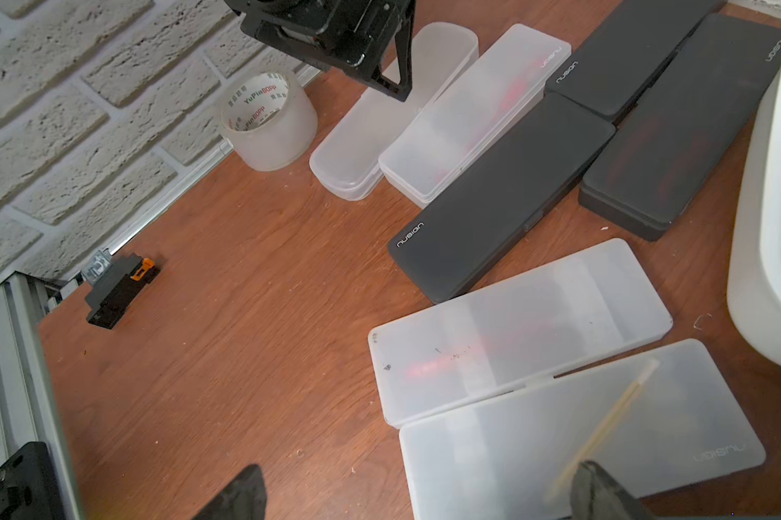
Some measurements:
Getting the fingertips onto the tape roll requires moving 0.142 m left, 0.068 m up and 0.333 m forward.
